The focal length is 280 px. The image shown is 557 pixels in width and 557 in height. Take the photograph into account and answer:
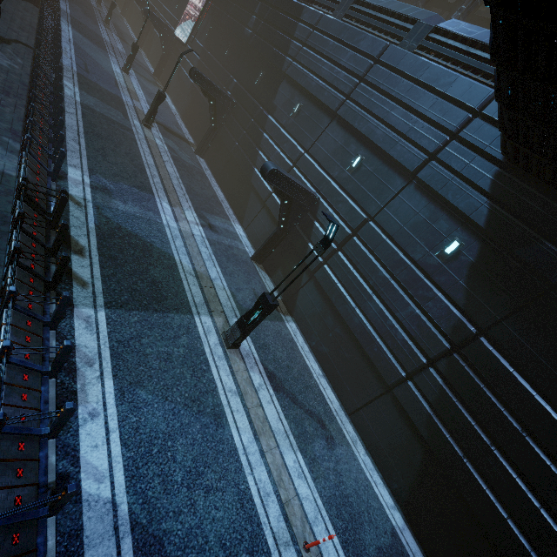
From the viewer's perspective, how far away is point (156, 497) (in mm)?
5574

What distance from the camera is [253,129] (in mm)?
18719

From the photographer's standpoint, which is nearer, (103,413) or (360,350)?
(103,413)

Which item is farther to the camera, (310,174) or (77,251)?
(310,174)

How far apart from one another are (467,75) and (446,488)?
49.6 feet

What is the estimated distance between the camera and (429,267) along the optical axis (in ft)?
34.4

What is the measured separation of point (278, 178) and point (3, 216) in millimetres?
9091

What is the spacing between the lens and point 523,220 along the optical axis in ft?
28.9

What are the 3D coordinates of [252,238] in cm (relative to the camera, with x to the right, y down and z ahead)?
(-160, -246, 1731)

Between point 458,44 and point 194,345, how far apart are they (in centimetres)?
1559

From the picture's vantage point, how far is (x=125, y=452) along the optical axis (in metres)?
5.76

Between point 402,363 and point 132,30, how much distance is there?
6145 cm

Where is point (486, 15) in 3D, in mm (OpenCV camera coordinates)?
(17717, -22377, 23672)

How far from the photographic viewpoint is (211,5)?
2606 centimetres

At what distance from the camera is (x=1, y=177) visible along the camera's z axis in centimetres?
843

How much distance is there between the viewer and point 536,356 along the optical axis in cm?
823

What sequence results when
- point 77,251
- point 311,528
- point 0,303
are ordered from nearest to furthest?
point 0,303
point 311,528
point 77,251

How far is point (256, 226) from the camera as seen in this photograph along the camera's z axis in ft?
56.7

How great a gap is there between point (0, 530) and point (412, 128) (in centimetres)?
1549

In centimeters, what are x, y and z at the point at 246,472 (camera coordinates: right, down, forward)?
(-81, 497, 714)

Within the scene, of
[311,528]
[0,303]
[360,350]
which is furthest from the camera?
[360,350]

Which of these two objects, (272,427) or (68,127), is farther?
(68,127)

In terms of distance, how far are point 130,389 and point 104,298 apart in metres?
2.81
